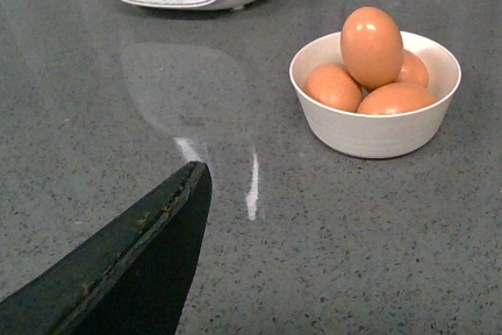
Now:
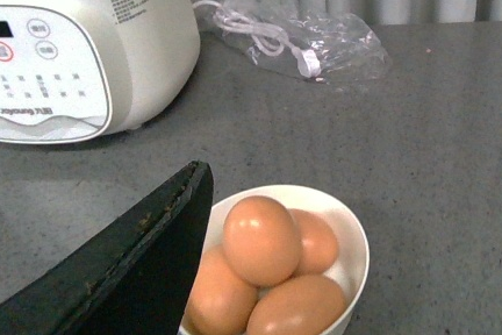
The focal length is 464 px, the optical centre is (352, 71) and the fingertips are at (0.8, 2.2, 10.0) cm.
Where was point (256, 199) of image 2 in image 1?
[371, 10]
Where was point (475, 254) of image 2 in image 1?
out of view
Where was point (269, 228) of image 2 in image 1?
[381, 33]
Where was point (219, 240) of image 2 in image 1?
[332, 57]
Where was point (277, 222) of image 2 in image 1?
[388, 31]
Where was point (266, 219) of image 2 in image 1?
[380, 25]
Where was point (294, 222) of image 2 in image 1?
[399, 38]
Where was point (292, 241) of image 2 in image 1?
[398, 52]
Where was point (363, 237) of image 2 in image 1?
[455, 63]
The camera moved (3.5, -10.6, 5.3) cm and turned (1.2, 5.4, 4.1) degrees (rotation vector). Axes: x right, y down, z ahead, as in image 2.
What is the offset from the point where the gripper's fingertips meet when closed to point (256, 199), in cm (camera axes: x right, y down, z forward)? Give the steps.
In image 1: (371, 10)
Lens distortion: small
Corrected for the turn = (371, 10) rotated by (-1.2, -5.4, -4.1) degrees = (323, 20)
Shift in y = 20 − 199 = -179 px
Pixels from centre = 20 − 71 = -51 px
Depth = (focal length × move down − pixels from centre × move ahead) ÷ shift = (464 × (-10.6) − (-51) × 5.3) ÷ (-179) = (-4918.4 − (-270.3)) ÷ (-179) = -4648.1 ÷ (-179) = 26.0 cm
Right of the camera = (x − centre x) × depth ÷ focal length = (256 − 352) × 26.0 ÷ 464 = -5.4 cm
Down from the camera = (y − centre y) × depth ÷ focal length = (199 − 71) × 26.0 ÷ 464 = 7.2 cm
From the fingertips = (right, down, depth) − fingertips = (-5.4, 7.2, 26.0) − (0.8, 2.2, 10.0) = (-6.2, 5.0, 16.0) cm
Between the fingers? no
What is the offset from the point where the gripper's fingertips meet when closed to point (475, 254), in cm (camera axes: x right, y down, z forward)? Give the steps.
In image 1: out of view, so can't triangulate
Depth by eye ≈ 32.7 cm
Right of the camera ≈ 8.8 cm
Down from the camera ≈ 13.0 cm
From the fingertips = (right, down, depth) − fingertips = (8.8, 13.0, 32.7) − (0.8, 2.2, 10.0) = (8.0, 10.8, 22.7) cm
Between the fingers? no
